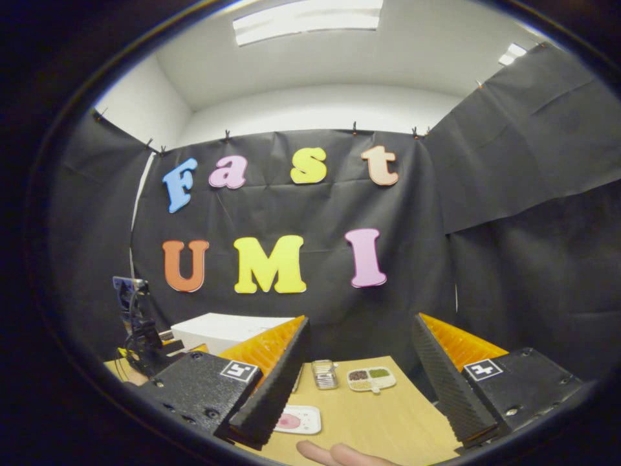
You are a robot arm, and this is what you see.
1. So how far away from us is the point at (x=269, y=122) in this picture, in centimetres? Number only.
136.2
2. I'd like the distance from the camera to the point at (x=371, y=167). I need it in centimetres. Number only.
109.2
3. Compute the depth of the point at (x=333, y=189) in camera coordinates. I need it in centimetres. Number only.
108.3
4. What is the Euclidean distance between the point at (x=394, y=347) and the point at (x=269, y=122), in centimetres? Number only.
188.5
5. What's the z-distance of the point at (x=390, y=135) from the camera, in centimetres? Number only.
118.0
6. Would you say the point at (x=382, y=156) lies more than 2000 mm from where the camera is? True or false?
False
